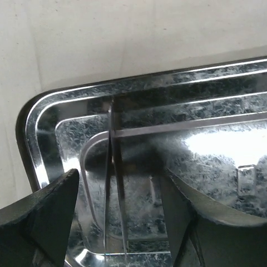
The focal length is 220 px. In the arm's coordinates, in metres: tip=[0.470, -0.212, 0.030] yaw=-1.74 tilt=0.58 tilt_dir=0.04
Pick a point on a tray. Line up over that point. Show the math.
Tray: at (211, 145)
Spot straight below the gripper: (121, 166)
Error right in the picture ≈ 0.061 m
Error up in the picture ≈ 0.019 m
Picture right, in the arm's axes = (cos(yaw), sin(yaw)) = (cos(-1.74), sin(-1.74)) = (-0.168, -0.986)
Picture up, in the arm's axes = (-sin(yaw), cos(yaw)) = (0.986, -0.168)
Move = error right * picture right + error up * picture up = 0.061 * (-0.168, -0.986) + 0.019 * (0.986, -0.168) = (0.008, -0.063) m
Target = tip + move = (0.470, -0.212) + (0.008, -0.063) = (0.478, -0.275) m
Distance to move = sqrt(0.008^2 + (-0.063)^2) = 0.064 m
Lined up before the move (within 0.02 m)? 0.064 >= 0.02, so no
